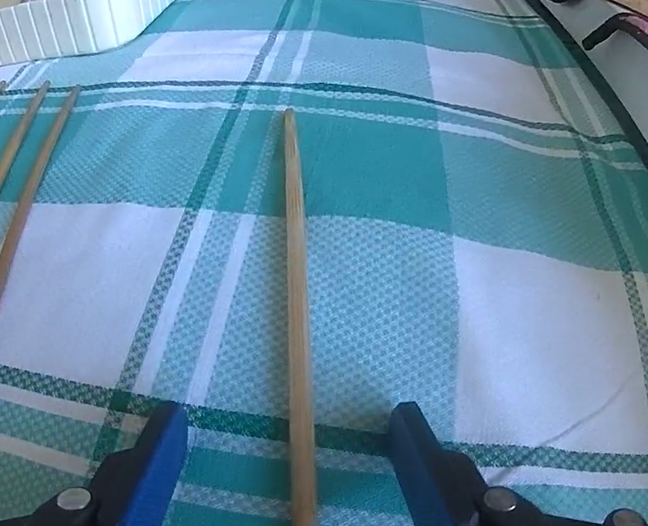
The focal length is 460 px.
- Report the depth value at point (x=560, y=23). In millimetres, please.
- About 312 mm.
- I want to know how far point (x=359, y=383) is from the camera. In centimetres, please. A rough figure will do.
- About 13 cm.
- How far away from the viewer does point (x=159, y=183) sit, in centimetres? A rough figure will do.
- About 18 cm.
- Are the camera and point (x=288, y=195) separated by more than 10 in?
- Nope.
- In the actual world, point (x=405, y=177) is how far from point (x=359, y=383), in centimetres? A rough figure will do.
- About 9 cm.
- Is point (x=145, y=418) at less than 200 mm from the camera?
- Yep.
